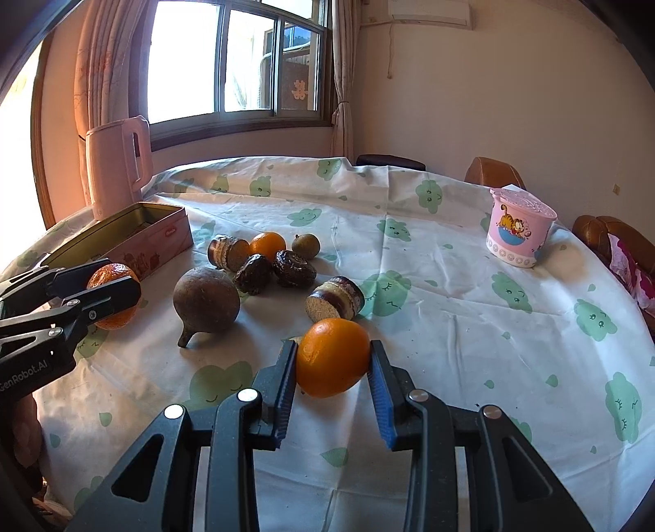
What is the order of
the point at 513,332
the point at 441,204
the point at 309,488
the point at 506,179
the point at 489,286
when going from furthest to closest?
the point at 506,179
the point at 441,204
the point at 489,286
the point at 513,332
the point at 309,488

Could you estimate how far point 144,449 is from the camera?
0.043 metres

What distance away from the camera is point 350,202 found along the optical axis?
378mm

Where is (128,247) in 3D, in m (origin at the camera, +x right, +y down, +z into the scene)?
(-0.202, -0.035, 0.190)

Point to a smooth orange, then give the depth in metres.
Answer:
(333, 356), 0.100 metres

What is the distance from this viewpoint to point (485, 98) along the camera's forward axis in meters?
1.447

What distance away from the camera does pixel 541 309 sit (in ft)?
0.640

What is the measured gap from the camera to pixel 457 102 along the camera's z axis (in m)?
1.615

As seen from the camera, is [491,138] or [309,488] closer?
[309,488]

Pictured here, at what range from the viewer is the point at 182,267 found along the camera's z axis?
9.22 inches

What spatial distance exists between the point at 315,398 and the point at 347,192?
1.062ft

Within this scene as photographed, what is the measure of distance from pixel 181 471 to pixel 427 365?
150 millimetres

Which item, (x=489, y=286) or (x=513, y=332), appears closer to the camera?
(x=513, y=332)

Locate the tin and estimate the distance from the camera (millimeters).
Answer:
[164, 233], 230 millimeters

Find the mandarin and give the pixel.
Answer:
[109, 275]

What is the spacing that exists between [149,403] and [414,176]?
447 mm

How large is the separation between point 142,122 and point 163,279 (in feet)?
1.308

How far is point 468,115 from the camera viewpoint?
1.630m

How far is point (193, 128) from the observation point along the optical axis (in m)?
1.078

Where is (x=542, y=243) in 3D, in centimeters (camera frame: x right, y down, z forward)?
(28.1, -5.1, 24.1)
